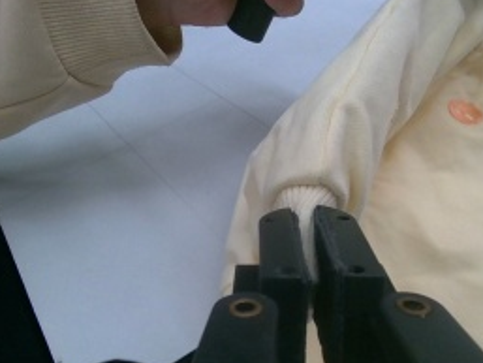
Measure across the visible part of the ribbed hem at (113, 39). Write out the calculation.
Physical size: about 7.5 cm
Endpoints: (51, 39), (181, 39)
Size in the image = 181 - 51 = 130 px
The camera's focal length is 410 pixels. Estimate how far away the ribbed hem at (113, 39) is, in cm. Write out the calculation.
Depth = focal length * physical size / size in the image = 410 * 7.5 / 130 = 23.7 cm
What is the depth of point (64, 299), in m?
0.24
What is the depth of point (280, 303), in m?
0.08
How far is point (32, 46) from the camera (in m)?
0.22
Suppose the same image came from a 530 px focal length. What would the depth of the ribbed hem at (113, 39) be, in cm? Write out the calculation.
Depth = focal length * physical size / size in the image = 530 * 7.5 / 130 = 30.6 cm
